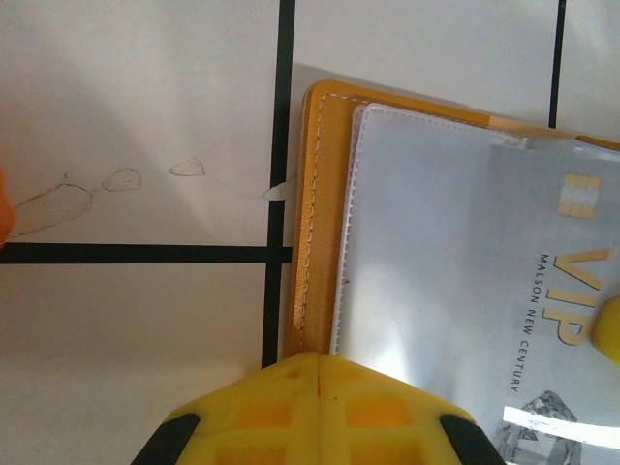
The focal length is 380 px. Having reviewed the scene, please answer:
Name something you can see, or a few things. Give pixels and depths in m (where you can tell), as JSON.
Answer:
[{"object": "card holder", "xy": [319, 223], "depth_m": 0.092}, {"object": "clear sleeve", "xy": [416, 213]}, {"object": "VIP card", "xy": [572, 290], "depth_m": 0.111}]

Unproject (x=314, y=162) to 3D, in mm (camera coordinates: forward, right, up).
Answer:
(90, 1, 17)

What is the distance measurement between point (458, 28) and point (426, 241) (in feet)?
0.211

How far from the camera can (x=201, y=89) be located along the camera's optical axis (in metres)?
0.082

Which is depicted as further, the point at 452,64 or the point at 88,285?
the point at 452,64

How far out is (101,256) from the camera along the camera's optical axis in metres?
0.076

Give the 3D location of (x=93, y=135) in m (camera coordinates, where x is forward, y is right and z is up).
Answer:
(0.074, -0.042, 0.019)

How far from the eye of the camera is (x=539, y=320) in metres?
0.112

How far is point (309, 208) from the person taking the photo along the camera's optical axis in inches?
3.58

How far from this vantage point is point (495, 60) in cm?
11.8

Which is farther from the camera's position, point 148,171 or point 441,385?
point 441,385

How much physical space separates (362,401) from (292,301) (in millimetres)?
29

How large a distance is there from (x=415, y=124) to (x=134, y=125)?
6.6cm

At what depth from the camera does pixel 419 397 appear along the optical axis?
0.229ft

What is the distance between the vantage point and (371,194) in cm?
9.4

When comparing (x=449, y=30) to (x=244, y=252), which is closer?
(x=244, y=252)

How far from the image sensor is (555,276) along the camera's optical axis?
11.1cm

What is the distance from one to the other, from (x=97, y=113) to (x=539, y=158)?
0.112 metres
